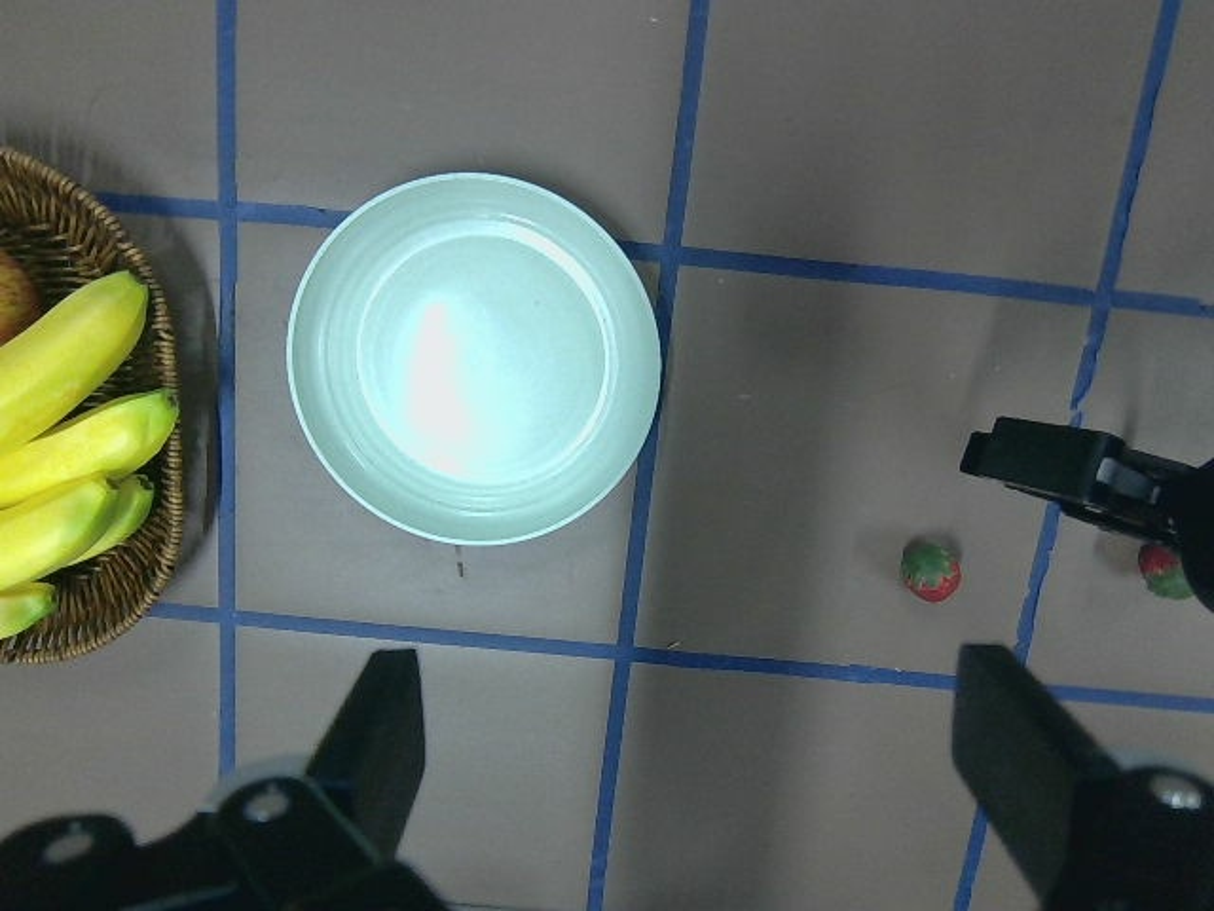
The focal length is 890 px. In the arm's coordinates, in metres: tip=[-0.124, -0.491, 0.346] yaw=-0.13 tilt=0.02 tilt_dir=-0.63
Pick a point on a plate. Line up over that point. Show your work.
Plate: at (475, 361)
Spot straight below the gripper: (644, 396)
Offset right in the image ≈ -0.091 m
Offset up in the image ≈ 0.019 m
Image right, in the arm's axes = (cos(yaw), sin(yaw)) = (cos(-0.13), sin(-0.13)) = (0.992, -0.130)
Image up, in the arm's axes = (-sin(yaw), cos(yaw)) = (0.130, 0.992)
Move = offset right * image right + offset up * image up = -0.091 * (0.992, -0.130) + 0.019 * (0.130, 0.992) = (-0.088, 0.031) m
New position = tip + move = (-0.124, -0.491) + (-0.088, 0.031) = (-0.212, -0.460) m
Distance to move = sqrt((-0.088)^2 + 0.031^2) = 0.093 m
Lined up already (within 0.02 m)? 0.093 >= 0.02, so no
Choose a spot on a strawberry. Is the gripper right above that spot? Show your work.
Strawberry: at (930, 564)
Spot straight below the gripper: (644, 396)
Offset right in the image ≈ 0.157 m
Offset up in the image ≈ -0.098 m
Image right, in the arm's axes = (cos(yaw), sin(yaw)) = (cos(-0.13), sin(-0.13)) = (0.992, -0.130)
Image up, in the arm's axes = (-sin(yaw), cos(yaw)) = (0.130, 0.992)
Move = offset right * image right + offset up * image up = 0.157 * (0.992, -0.130) + (-0.098) * (0.130, 0.992) = (0.143, -0.118) m
New position = tip + move = (-0.124, -0.491) + (0.143, -0.118) = (0.019, -0.609) m
Distance to move = sqrt(0.143^2 + (-0.118)^2) = 0.185 m
Lined up (within 0.02 m)? 0.185 >= 0.02, so no
